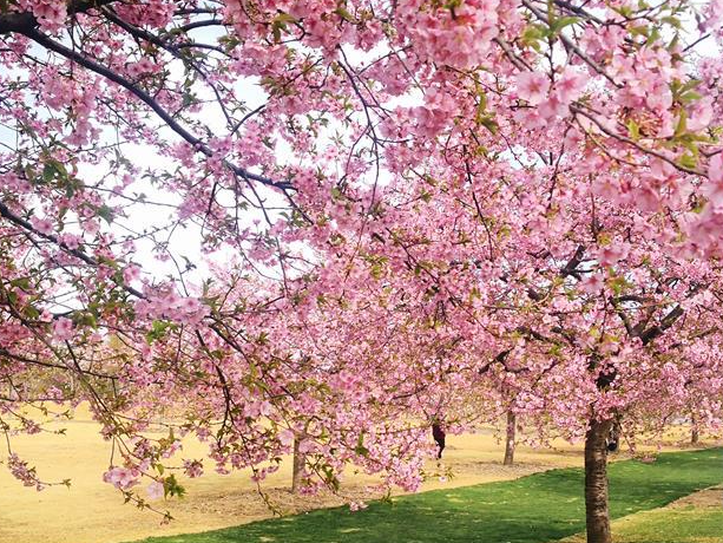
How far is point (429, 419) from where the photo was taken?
9.35 metres

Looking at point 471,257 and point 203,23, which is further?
point 471,257

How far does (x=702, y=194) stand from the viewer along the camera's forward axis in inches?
113

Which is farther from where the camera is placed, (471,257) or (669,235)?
(471,257)

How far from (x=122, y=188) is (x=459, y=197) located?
2927 millimetres

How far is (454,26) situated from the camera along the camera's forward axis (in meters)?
3.03

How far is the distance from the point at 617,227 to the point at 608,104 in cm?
618

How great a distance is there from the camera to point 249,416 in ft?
18.8

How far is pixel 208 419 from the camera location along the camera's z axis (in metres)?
6.31

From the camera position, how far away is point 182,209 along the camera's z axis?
6750mm

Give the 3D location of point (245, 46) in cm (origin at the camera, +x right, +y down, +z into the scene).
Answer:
(-77, -150, 565)

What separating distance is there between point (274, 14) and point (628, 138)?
94.7 inches

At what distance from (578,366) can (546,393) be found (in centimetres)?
61

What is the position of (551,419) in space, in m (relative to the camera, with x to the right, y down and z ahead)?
(2.66, 2.07, 11.11)

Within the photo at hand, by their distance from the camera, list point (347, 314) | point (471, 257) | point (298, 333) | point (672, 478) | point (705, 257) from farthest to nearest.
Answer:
1. point (672, 478)
2. point (298, 333)
3. point (347, 314)
4. point (471, 257)
5. point (705, 257)

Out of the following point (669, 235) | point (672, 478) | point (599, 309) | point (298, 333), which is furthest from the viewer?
point (672, 478)

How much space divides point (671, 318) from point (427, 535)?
27.6ft

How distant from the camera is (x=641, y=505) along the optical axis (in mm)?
20953

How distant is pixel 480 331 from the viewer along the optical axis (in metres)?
7.25

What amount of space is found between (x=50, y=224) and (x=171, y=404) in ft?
19.2

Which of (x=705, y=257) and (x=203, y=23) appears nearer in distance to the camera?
(x=705, y=257)

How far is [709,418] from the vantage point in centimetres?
1233

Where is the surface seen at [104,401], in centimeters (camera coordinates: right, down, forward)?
(-165, 84, 532)
